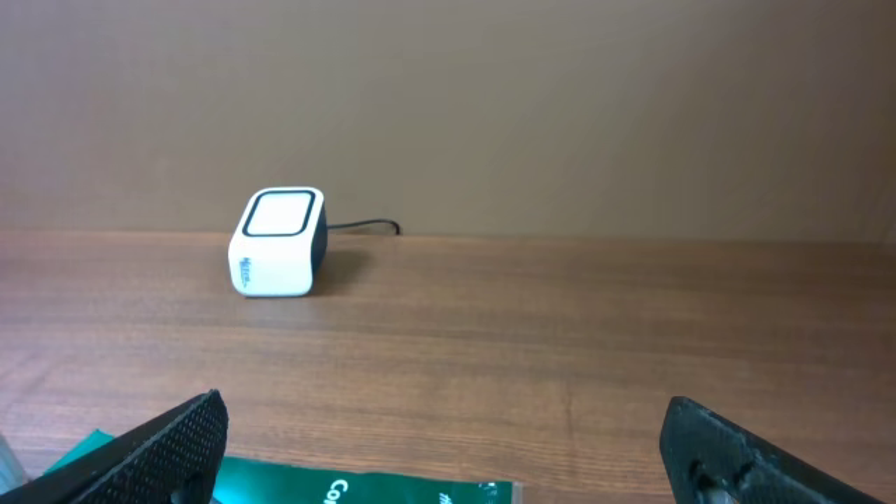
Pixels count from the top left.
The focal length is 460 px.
Your fingertips get to the green glove package if you move the hand five inches left, seven inches down and five inches forward.
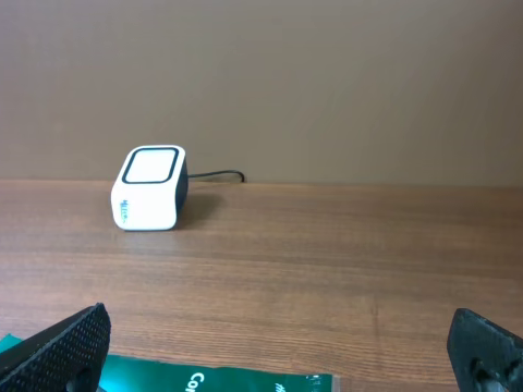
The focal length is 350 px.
Your fingertips get to the green glove package if you move the hand five inches left, seven inches down and five inches forward.
